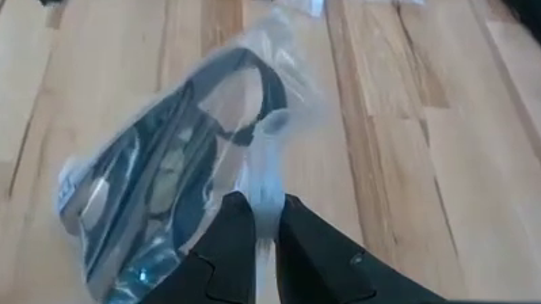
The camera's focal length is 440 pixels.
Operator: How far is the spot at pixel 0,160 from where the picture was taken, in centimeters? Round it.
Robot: 24
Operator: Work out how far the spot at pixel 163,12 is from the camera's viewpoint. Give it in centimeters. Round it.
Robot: 33
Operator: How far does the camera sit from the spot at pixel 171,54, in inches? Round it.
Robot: 12
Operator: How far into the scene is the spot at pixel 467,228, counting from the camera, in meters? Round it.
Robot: 0.28
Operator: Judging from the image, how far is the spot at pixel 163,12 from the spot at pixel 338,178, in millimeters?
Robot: 182
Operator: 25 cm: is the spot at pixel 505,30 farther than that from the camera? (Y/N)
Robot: Y.
